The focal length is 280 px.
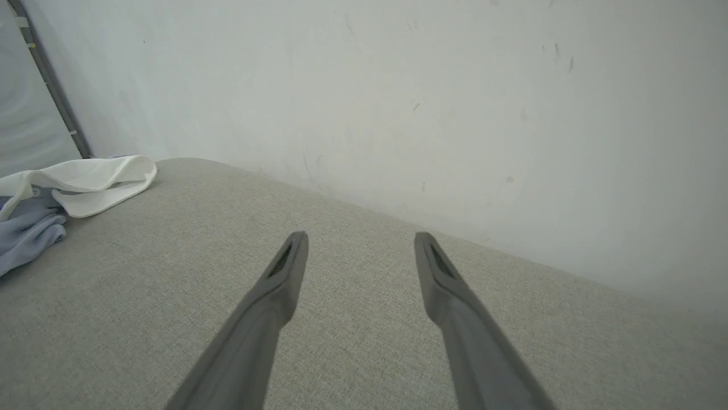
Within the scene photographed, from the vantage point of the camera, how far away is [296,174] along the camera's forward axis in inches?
25.37

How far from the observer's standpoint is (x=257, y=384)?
0.06m

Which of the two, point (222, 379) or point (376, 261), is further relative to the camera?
point (376, 261)

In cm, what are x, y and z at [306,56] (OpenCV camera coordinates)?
(-10.3, -29.5, 48.0)

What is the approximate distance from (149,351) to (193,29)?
0.69 meters

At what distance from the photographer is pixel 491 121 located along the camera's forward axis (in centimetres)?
37.6

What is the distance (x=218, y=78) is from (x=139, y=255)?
0.52 m

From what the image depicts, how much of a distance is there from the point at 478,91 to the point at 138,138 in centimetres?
122.0

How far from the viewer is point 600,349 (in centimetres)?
20.5

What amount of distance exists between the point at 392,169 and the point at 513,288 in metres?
0.30

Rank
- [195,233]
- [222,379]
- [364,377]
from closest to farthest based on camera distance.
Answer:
1. [222,379]
2. [364,377]
3. [195,233]

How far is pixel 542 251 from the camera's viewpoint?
0.42 m

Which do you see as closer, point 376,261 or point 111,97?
point 376,261

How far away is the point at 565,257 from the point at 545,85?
24.4cm

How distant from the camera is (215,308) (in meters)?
0.23

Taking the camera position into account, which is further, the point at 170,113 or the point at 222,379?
the point at 170,113

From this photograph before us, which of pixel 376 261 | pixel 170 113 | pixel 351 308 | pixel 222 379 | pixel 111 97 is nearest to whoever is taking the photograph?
pixel 222 379

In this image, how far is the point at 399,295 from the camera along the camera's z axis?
0.804 ft

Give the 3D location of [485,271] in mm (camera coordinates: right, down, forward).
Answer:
(123, 46, 283)

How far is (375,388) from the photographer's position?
0.576 ft

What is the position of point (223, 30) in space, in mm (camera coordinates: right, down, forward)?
(-288, -396, 552)

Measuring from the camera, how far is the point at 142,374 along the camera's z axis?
7.15 inches
